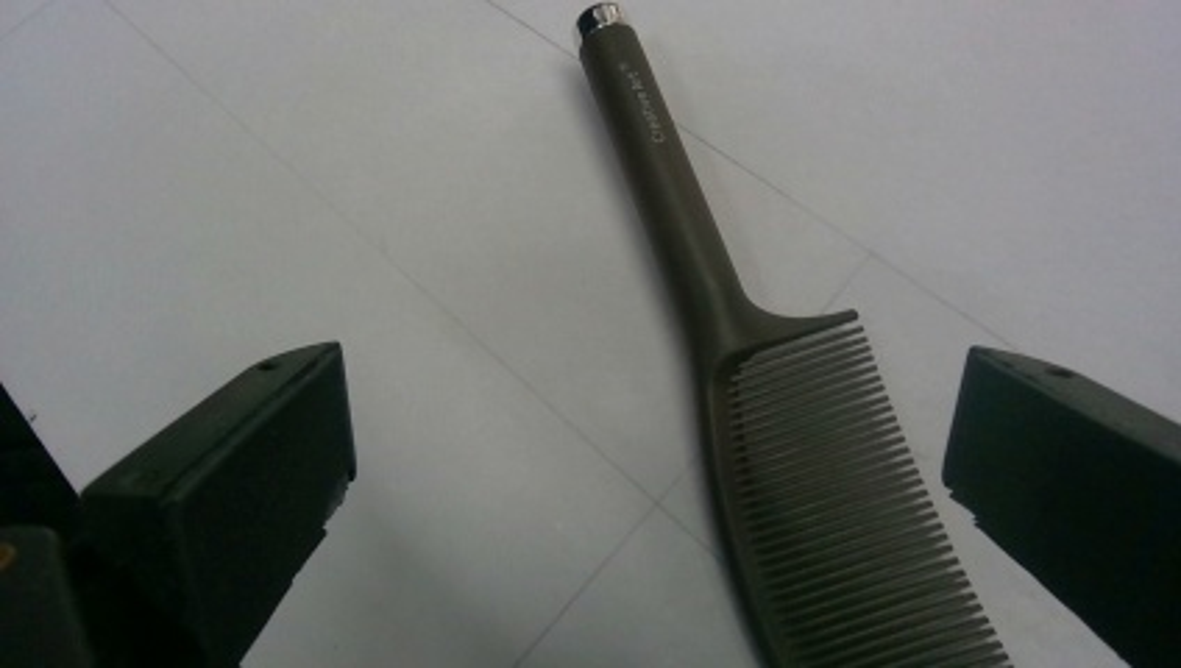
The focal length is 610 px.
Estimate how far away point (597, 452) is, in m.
0.162
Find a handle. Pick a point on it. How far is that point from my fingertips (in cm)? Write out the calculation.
Where the fingertips would meet: pixel (637, 368), depth ≈ 11.2 cm
Handle: pixel (714, 307), depth ≈ 15.9 cm
Ahead = object depth - fingertip depth = 15.9 - 11.2 = 4.7 cm
Right of the fingertips ≈ 2.4 cm
Down from the fingertips ≈ -1.3 cm
Total distance = √(ahead² + right² + down²) = √(4.7² + 2.4² + (-1.3)²) = 5.4 cm
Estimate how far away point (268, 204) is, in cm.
19.9
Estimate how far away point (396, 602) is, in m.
0.155
